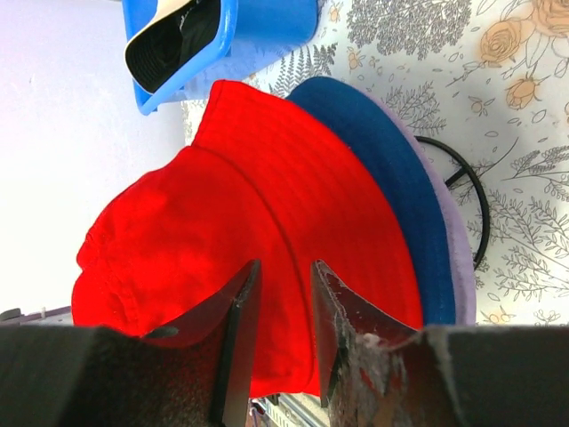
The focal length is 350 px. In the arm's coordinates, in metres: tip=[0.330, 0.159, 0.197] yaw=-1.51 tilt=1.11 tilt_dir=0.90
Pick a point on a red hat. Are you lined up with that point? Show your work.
Red hat: pixel (268, 187)
Going straight down, the gripper lands at: (340, 248)
Gap right in the picture ≈ -0.029 m
Gap up in the picture ≈ 0.028 m
Picture right, in the arm's axes = (cos(yaw), sin(yaw)) = (cos(-1.51), sin(-1.51)) = (0.061, -0.998)
Picture up, in the arm's axes = (-sin(yaw), cos(yaw)) = (0.998, 0.061)
Move = gap right · picture right + gap up · picture up = -0.029 · (0.061, -0.998) + 0.028 · (0.998, 0.061) = (0.026, 0.031) m
Target = tip + move = (0.330, 0.159) + (0.026, 0.031) = (0.356, 0.190) m
Length of the move = √(0.026² + 0.031²) = 0.040 m
Lined up (within 0.02 m)? 0.040 ≥ 0.02, so no
